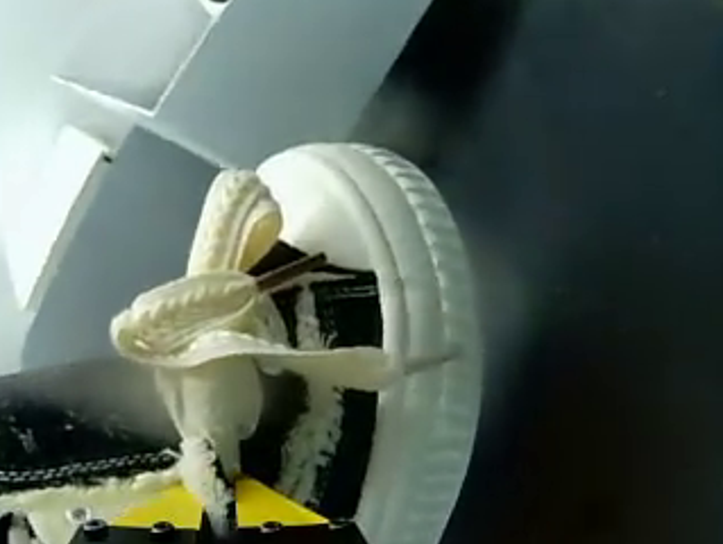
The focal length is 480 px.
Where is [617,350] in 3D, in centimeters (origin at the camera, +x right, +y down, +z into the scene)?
(13.2, 3.5, 21.5)

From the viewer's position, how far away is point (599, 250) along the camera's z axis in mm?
236

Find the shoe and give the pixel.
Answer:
(400, 338)

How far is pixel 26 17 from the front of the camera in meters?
0.956

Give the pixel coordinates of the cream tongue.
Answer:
[223, 316]

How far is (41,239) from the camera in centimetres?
101.5

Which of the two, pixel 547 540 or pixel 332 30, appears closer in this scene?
pixel 547 540

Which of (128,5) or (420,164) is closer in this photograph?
(420,164)

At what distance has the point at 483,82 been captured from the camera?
30.6 cm

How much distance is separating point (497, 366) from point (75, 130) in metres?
1.286

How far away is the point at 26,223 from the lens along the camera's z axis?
1.143 metres

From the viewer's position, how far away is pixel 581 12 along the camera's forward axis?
278 mm

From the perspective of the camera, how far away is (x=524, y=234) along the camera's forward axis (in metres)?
0.261

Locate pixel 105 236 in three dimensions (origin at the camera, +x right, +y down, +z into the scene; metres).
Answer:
(-0.303, -0.047, 0.516)

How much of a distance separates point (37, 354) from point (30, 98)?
3.129 ft

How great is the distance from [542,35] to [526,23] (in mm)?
17

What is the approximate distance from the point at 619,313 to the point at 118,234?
49.9 cm

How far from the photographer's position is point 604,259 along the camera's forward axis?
0.765ft

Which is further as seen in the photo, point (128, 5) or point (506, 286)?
point (128, 5)
